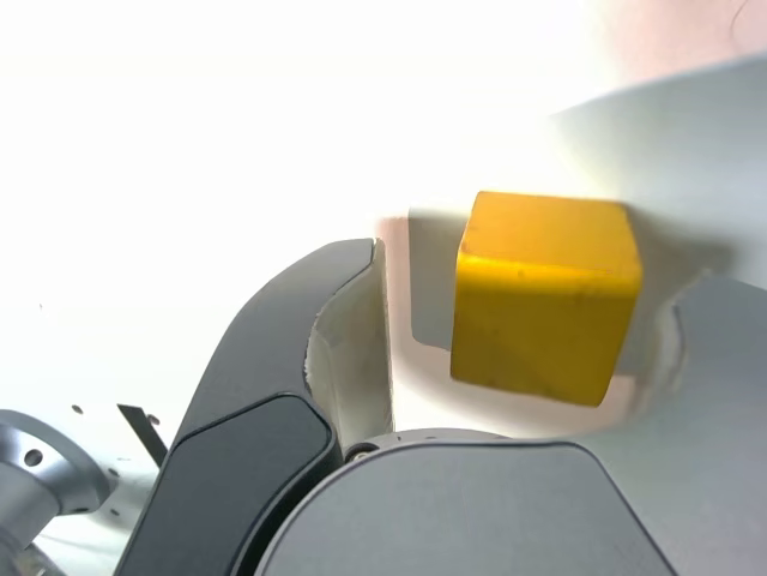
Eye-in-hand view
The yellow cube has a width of 4 cm.
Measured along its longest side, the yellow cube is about 5 cm.
